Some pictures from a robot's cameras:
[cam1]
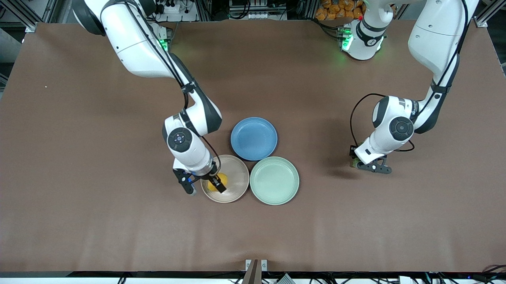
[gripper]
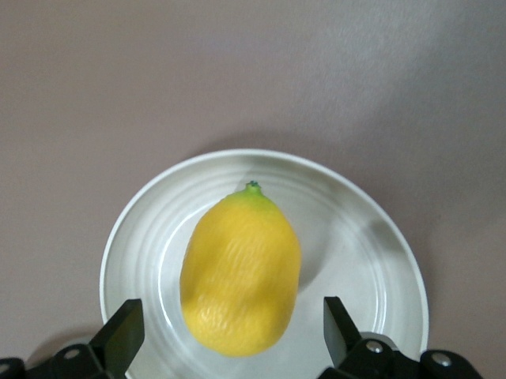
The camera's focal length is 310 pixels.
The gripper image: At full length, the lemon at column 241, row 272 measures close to 8.2 centimeters.
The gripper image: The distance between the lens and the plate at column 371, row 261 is 17.5 centimeters.
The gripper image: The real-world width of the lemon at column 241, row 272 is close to 5.9 centimeters.
